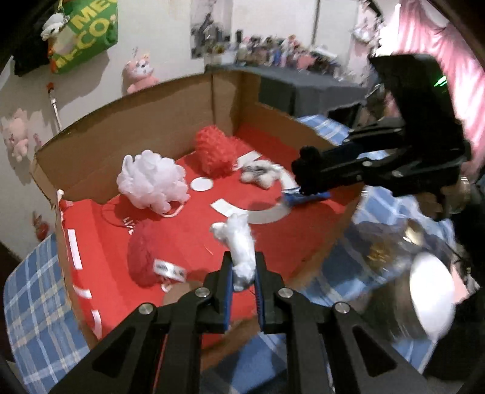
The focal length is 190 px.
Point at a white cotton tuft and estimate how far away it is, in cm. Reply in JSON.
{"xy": [152, 181], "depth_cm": 18.8}
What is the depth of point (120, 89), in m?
0.672
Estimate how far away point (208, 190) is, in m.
0.261
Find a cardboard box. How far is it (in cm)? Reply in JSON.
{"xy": [160, 118], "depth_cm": 22.6}
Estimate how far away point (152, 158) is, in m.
0.185
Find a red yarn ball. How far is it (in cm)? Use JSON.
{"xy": [214, 148], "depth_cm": 25.5}
